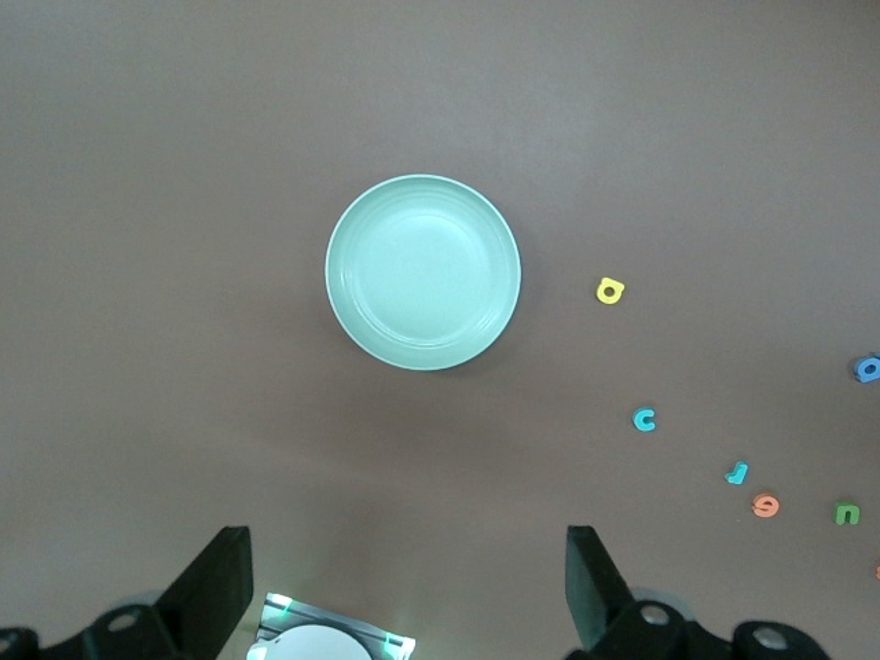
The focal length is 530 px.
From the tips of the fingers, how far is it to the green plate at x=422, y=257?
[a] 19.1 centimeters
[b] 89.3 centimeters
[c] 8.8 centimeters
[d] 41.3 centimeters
d
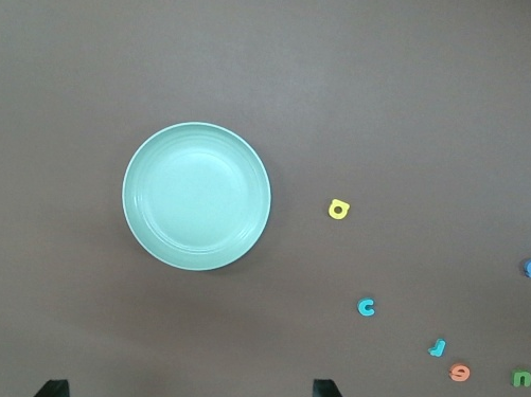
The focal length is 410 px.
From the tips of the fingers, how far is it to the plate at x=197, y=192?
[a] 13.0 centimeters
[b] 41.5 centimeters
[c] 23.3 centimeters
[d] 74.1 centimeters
b
